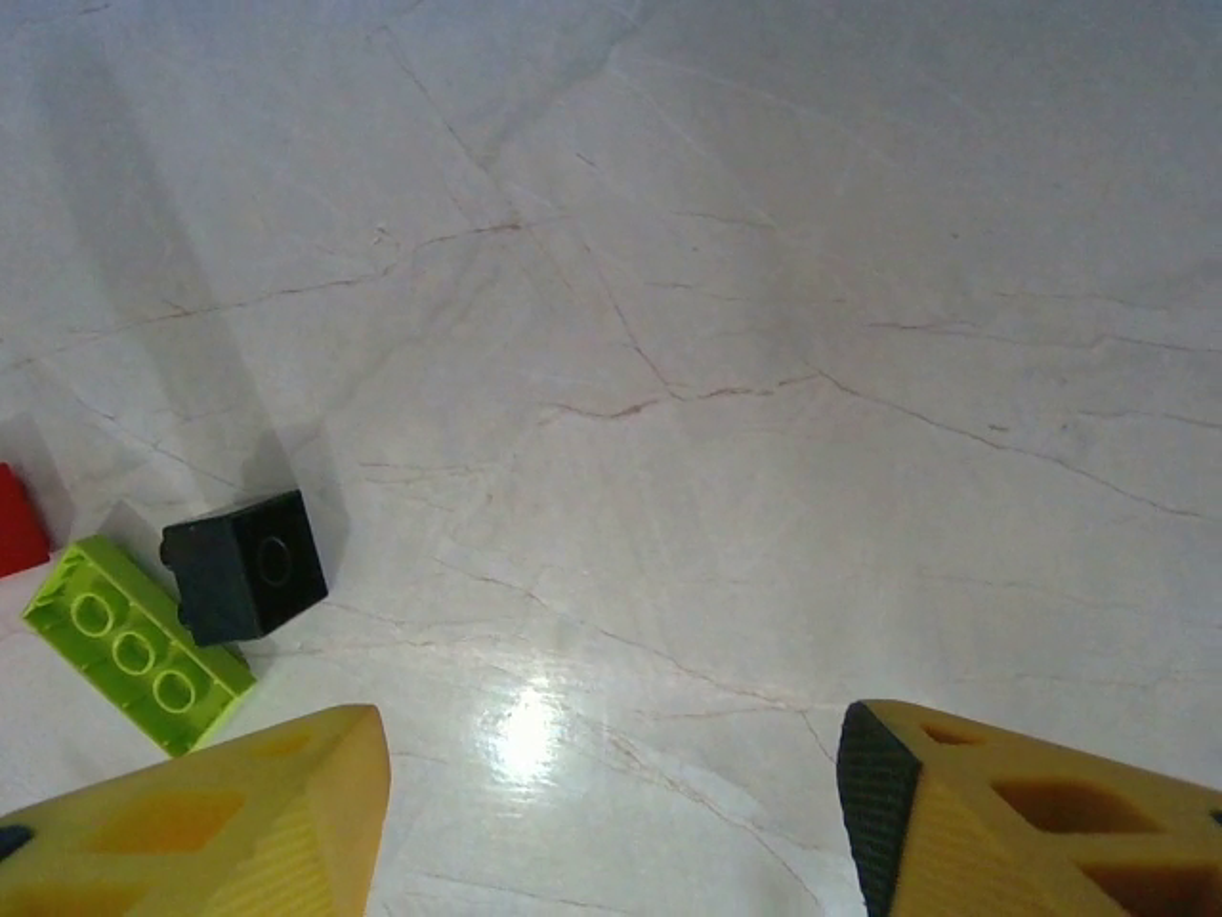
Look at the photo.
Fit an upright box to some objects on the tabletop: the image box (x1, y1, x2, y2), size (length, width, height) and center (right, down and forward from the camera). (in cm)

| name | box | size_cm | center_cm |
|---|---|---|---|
| black toy brick | [160, 491, 328, 646] | [3.1, 2.2, 3.2] | [-9.3, 2.7, 19.3] |

